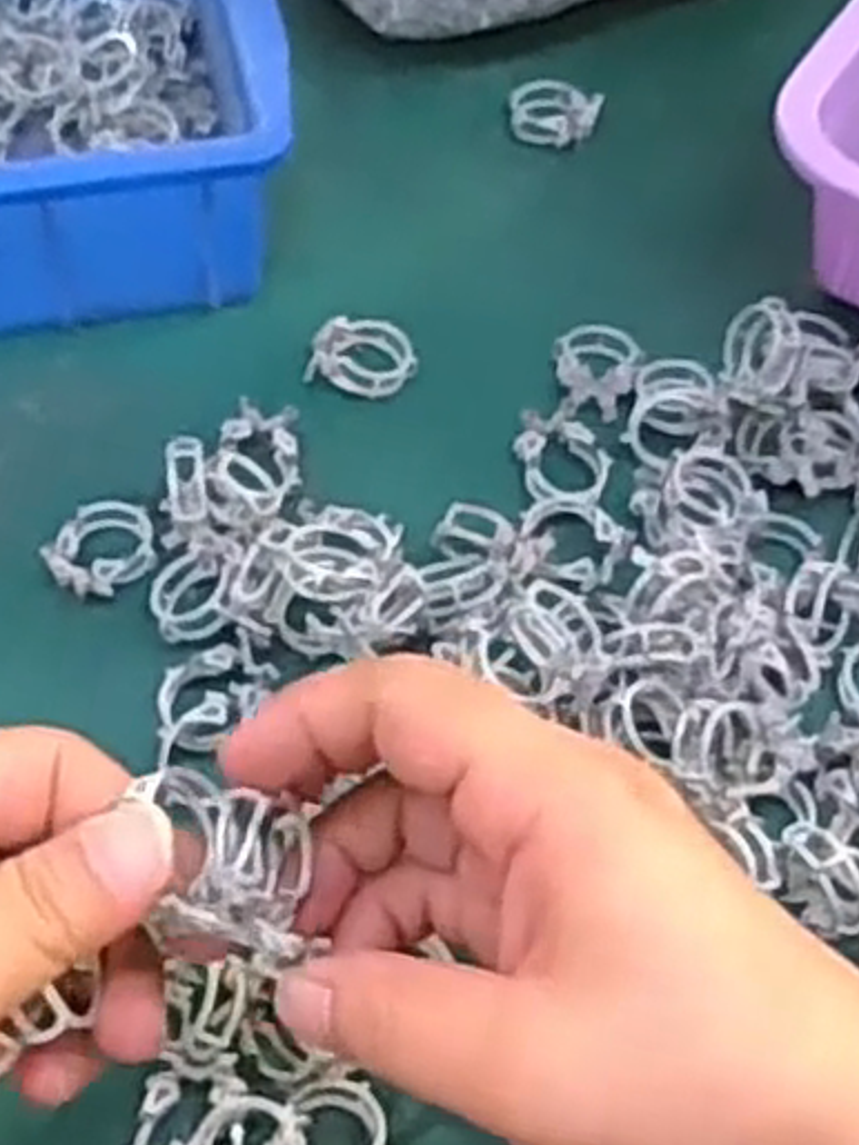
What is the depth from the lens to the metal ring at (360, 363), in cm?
47.4
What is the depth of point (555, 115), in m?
0.536
